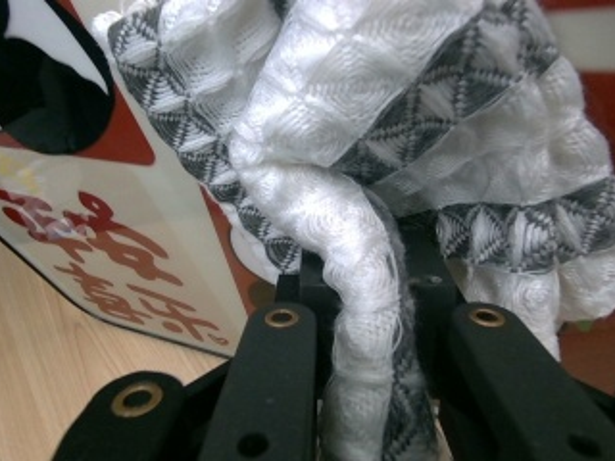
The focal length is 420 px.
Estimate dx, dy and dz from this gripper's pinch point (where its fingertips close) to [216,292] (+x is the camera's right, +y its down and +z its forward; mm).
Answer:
(-53, 21, 71)

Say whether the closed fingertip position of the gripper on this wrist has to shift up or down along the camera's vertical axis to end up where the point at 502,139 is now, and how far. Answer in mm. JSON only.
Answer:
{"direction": "up", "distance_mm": 22}

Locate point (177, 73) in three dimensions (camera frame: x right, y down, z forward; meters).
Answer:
(-0.023, -0.028, 0.076)

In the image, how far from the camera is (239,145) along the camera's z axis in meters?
0.076

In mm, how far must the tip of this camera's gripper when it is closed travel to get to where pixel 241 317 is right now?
100

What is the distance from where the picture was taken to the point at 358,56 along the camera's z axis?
0.203 feet

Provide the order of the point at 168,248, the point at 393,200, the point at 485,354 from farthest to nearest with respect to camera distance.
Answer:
the point at 168,248, the point at 393,200, the point at 485,354

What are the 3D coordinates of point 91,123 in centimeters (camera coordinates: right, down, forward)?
(-6.3, -3.1, 12.4)

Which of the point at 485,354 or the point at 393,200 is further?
the point at 393,200

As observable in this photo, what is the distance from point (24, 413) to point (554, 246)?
33.1cm

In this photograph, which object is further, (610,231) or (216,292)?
(216,292)

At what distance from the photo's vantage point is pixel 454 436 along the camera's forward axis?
7.2 cm

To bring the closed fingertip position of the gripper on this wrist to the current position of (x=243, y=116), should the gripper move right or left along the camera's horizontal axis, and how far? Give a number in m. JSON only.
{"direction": "left", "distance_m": 0.025}

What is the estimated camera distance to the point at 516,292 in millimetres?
81

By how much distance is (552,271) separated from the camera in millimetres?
79

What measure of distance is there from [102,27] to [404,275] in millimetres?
70

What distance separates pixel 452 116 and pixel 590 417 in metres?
0.047

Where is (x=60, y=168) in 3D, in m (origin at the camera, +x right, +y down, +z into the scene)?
(-0.087, -0.022, 0.150)

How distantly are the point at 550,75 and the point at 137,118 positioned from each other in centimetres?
9.9

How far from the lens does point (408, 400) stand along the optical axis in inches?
2.84

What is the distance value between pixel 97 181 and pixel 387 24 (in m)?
0.123

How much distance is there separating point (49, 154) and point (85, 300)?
0.459 ft

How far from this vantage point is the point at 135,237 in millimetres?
170

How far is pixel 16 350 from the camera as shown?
1.000 feet

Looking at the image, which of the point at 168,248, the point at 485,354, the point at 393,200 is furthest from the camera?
the point at 168,248

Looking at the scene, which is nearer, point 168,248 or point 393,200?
point 393,200

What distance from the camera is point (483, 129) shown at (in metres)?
0.070
